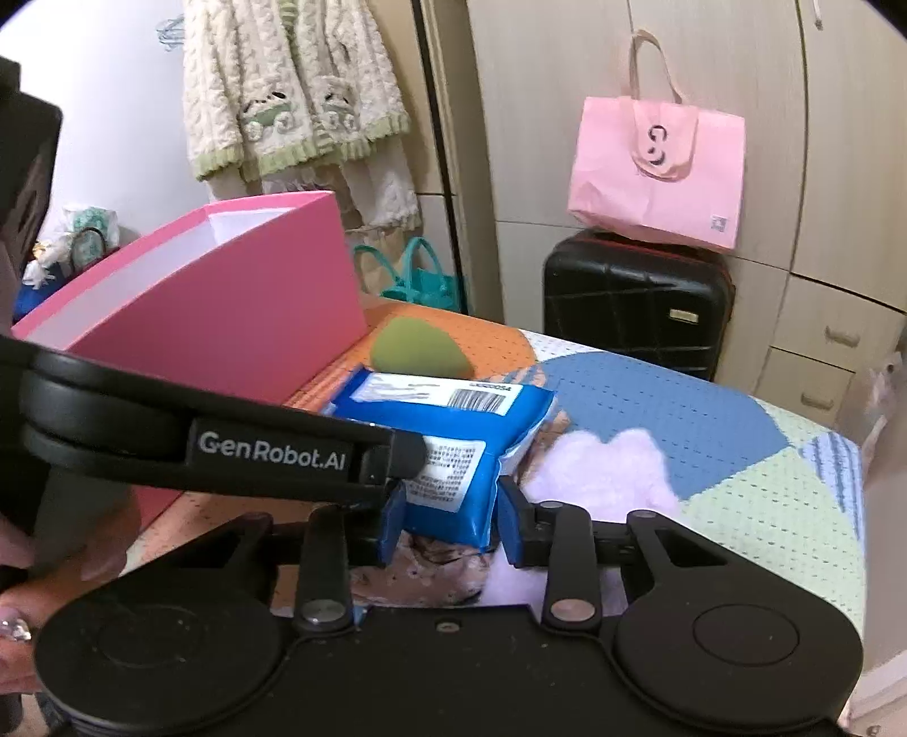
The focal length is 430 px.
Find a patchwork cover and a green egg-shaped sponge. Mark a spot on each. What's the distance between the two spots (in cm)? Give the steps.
Patchwork cover: at (681, 414), depth ≈ 20.7 cm
Green egg-shaped sponge: at (420, 346), depth ≈ 23.7 cm
Gap in the image plane ≈ 14.8 cm
Depth gap = 23.7 − 20.7 = 3.0 cm
Straight-line distance = √(gap in the image plane² + depth gap²) = √(14.8² + 3.0²) = 15.1 cm
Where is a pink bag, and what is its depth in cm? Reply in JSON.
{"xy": [658, 165], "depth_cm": 59.1}
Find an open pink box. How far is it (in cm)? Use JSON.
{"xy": [227, 318], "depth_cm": 20.7}
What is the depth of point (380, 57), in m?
0.81
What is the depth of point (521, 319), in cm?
111.1
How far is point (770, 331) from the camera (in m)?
0.73
